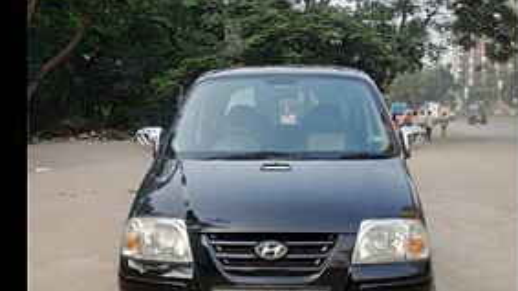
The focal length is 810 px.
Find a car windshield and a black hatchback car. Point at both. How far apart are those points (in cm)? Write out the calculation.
Car windshield: at (282, 119), depth ≈ 485.4 cm
Black hatchback car: at (277, 220), depth ≈ 375.4 cm
Offset in the image plane ≈ 56.3 cm
Depth offset = 485.4 - 375.4 = 110.0 cm
Straight-line distance = sqrt(offset in the image plane^2 + depth offset^2) = sqrt(56.3^2 + 110.0^2) = 123.6 cm
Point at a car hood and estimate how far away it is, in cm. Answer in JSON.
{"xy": [279, 194], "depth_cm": 393.5}
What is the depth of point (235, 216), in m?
3.785
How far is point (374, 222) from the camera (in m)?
3.804
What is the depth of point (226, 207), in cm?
384.8
